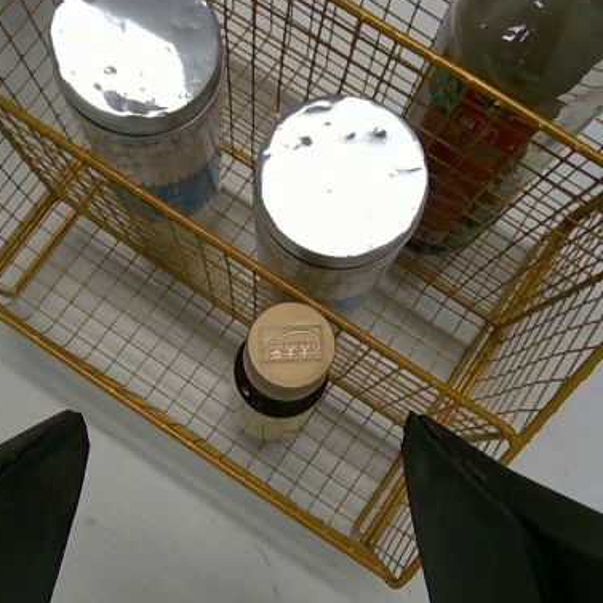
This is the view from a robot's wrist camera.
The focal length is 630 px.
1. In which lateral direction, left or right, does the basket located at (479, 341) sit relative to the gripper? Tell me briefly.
Right for the basket.
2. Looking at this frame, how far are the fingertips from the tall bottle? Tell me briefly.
14.7 cm.
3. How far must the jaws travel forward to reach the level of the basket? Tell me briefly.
Roughly 16.4 cm.
